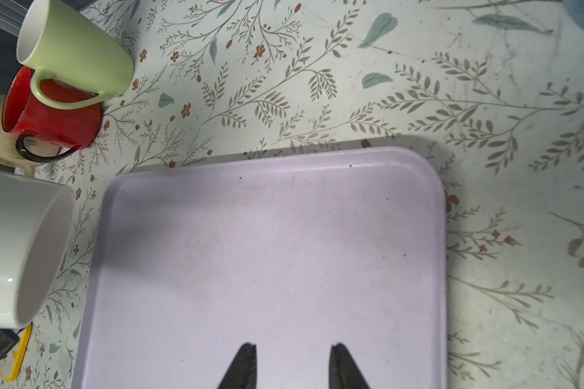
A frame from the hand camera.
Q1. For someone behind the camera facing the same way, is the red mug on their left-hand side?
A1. yes

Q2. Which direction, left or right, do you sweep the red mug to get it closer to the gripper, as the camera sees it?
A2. right

